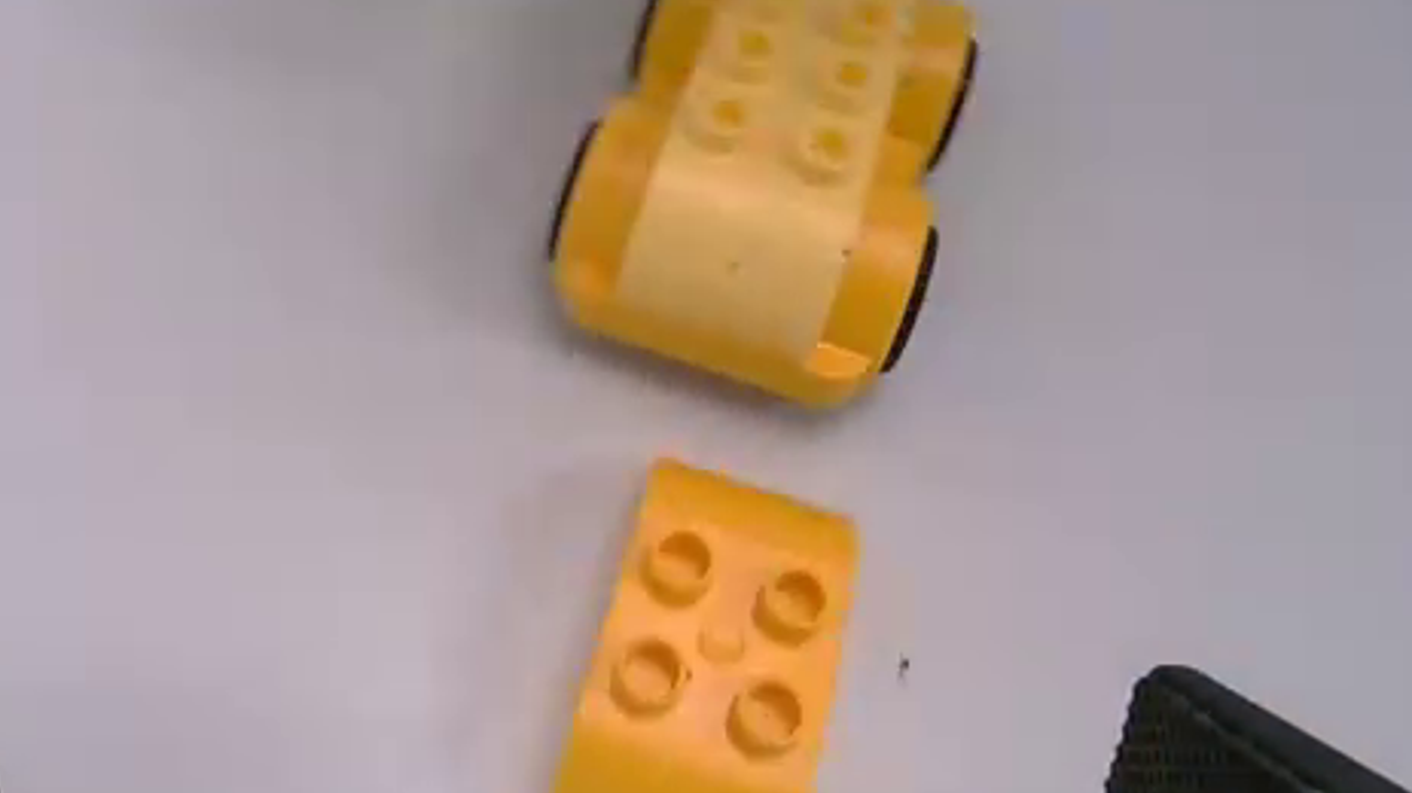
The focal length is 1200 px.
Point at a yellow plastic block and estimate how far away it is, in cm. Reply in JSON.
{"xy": [684, 788], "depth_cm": 15.0}
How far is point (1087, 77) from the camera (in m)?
0.254
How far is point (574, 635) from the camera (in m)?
0.180
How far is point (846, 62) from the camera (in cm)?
19.1
